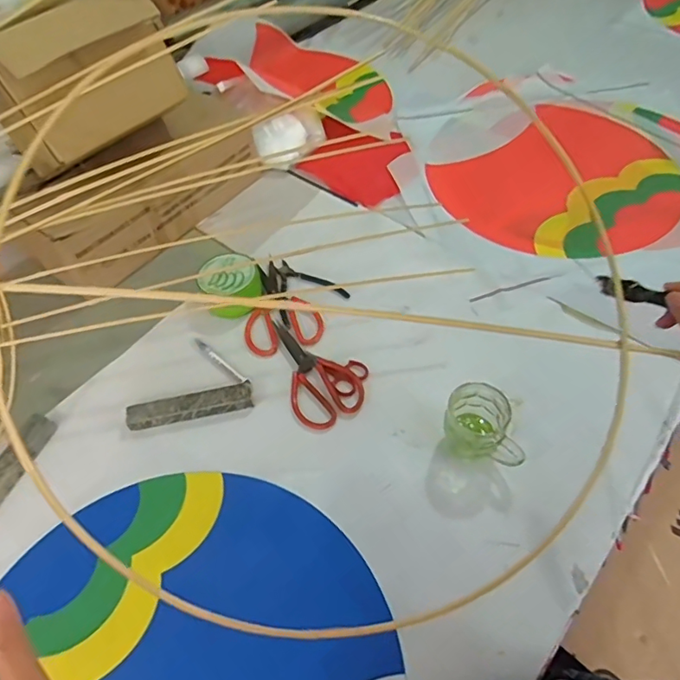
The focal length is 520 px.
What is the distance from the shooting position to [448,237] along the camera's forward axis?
0.918m

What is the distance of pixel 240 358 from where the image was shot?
0.831 m

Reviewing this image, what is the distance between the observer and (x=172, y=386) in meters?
0.798

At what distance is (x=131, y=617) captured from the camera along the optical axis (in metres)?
0.604

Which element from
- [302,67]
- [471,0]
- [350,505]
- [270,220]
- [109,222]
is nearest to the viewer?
[350,505]

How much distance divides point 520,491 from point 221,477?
39.6 centimetres

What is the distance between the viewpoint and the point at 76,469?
2.325 feet

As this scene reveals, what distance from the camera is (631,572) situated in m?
0.812

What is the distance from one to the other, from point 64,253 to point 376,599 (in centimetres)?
68.8

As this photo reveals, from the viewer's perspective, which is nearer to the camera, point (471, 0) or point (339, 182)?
point (339, 182)

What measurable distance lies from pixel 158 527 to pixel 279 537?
0.156 metres

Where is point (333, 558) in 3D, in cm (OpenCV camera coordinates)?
(-0.8, 27.3, 65.4)

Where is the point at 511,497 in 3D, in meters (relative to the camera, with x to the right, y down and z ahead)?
(0.220, 0.203, 0.672)

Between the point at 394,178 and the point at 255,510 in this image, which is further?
the point at 394,178

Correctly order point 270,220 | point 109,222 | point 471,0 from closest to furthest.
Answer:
point 109,222 < point 270,220 < point 471,0

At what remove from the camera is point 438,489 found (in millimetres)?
697

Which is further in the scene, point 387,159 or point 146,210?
point 387,159

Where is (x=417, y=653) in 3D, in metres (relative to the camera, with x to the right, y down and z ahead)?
(0.085, 0.343, 0.573)

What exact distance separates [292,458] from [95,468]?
26.7 centimetres

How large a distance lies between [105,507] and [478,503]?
48.5 cm

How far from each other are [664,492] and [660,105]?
1.027 meters

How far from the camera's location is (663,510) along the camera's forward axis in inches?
33.25

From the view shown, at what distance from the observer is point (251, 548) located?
0.671 metres
